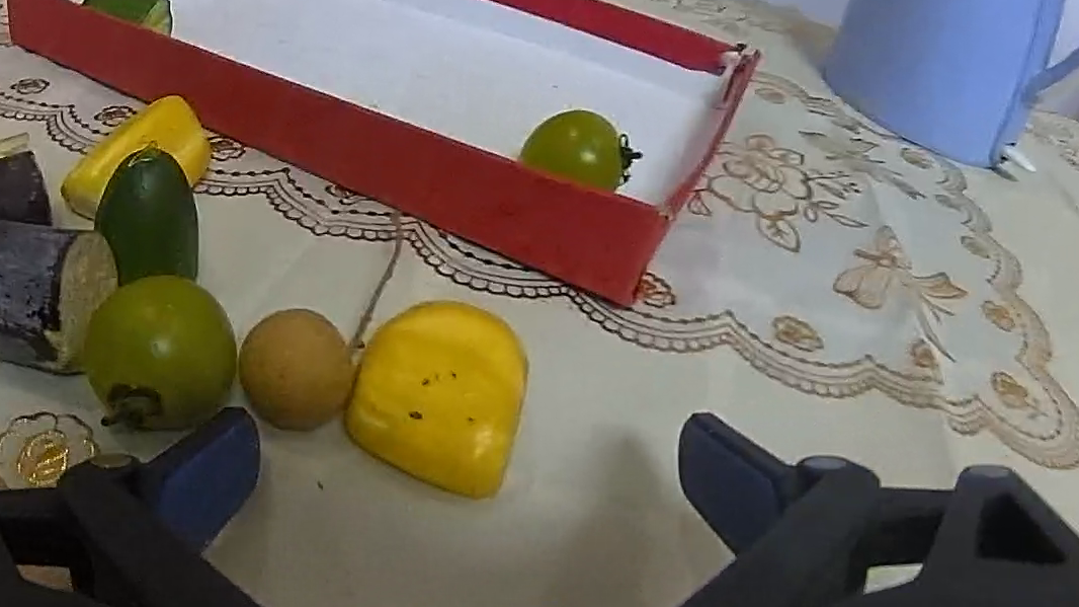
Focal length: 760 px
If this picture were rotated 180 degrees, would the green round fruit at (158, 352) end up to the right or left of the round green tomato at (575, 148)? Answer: right
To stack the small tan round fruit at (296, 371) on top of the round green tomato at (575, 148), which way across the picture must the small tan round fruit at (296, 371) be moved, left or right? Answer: right
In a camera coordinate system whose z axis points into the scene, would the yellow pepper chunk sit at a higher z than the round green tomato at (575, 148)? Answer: no
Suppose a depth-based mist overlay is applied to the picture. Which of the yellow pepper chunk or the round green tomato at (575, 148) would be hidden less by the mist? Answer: the yellow pepper chunk
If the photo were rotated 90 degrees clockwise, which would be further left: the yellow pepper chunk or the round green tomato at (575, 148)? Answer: the yellow pepper chunk
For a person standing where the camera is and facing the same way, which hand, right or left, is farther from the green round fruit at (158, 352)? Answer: right
